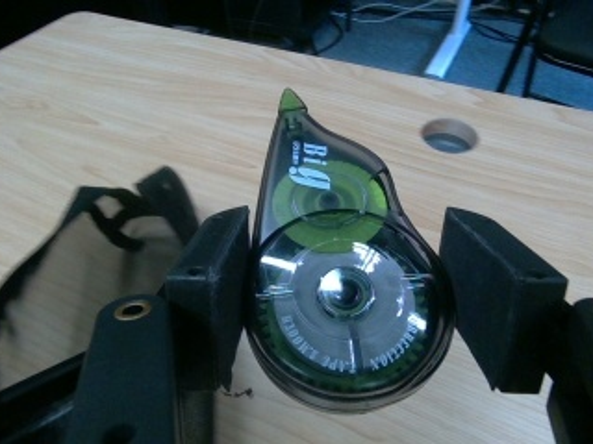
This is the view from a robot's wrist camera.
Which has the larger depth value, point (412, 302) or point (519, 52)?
Point (519, 52)
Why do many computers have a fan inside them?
The fan moves air through the computer to keep its parts from overheating.
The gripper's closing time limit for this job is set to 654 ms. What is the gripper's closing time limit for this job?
654 ms
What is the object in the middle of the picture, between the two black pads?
A correction tape dispenser
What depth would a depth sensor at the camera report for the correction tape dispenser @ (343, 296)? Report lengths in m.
About 0.078 m
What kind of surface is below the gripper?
A light wood-grain desktop
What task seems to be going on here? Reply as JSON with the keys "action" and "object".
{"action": "gripping", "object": "correction tape dispenser"}
